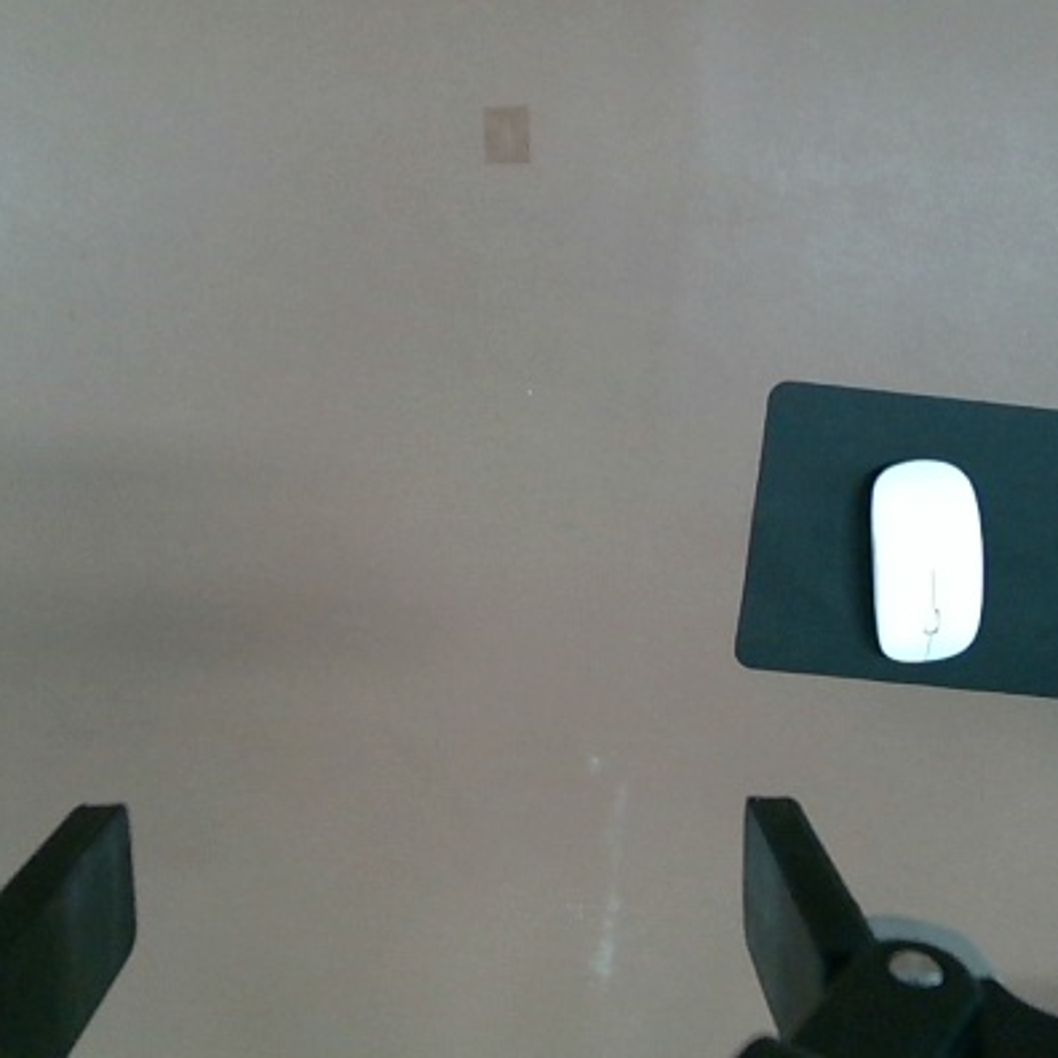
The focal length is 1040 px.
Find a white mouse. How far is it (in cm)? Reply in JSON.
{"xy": [925, 559], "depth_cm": 54.9}
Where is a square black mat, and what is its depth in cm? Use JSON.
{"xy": [810, 554], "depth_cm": 57.4}
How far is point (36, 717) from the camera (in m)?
0.581
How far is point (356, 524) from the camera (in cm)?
56.9
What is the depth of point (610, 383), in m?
0.561
